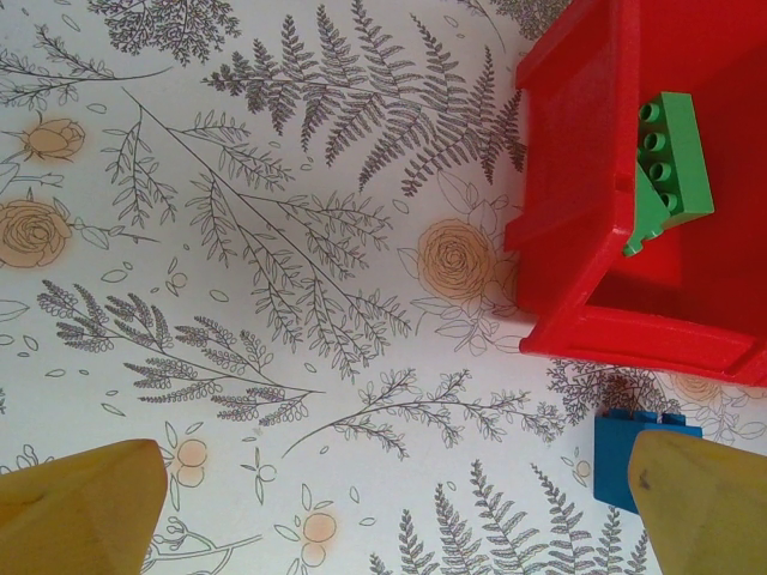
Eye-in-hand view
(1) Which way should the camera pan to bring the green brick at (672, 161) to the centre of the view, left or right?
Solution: right
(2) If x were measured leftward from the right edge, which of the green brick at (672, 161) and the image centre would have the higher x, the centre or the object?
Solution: the centre
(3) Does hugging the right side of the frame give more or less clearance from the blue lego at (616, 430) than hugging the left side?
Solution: less
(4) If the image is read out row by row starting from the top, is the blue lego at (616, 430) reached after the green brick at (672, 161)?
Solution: yes
